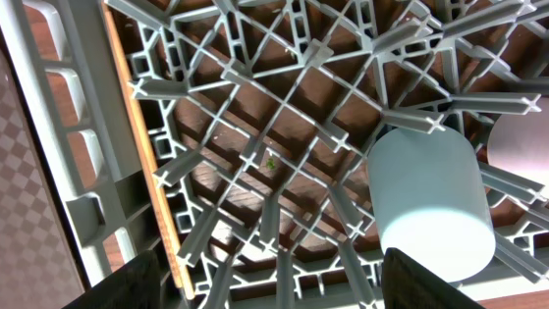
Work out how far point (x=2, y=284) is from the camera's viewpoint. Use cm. Somewhere near 30.2 cm.
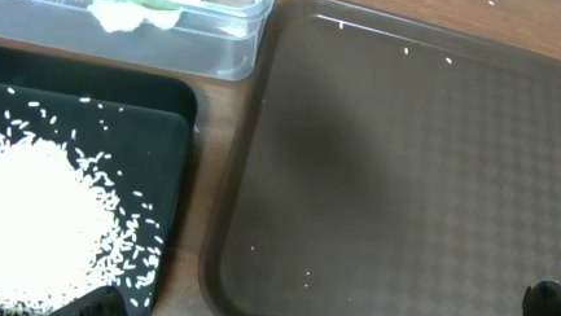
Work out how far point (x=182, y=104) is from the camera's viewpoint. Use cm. Somewhere near 34.0 cm.
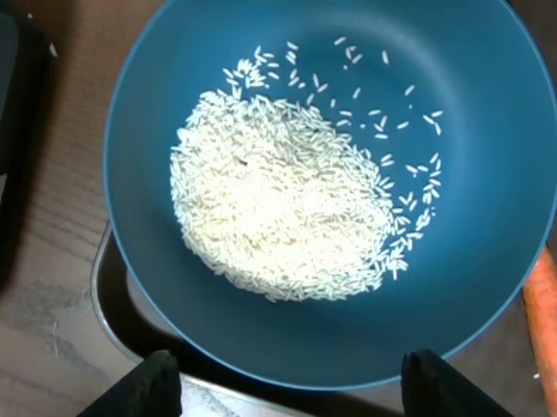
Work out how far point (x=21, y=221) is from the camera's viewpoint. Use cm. Somewhere near 24.6 cm.
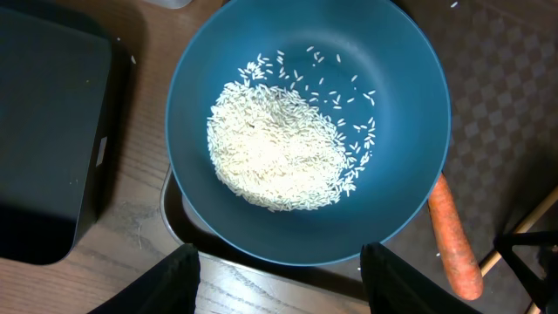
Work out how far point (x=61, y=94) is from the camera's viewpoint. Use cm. Somewhere near 22.7 cm.
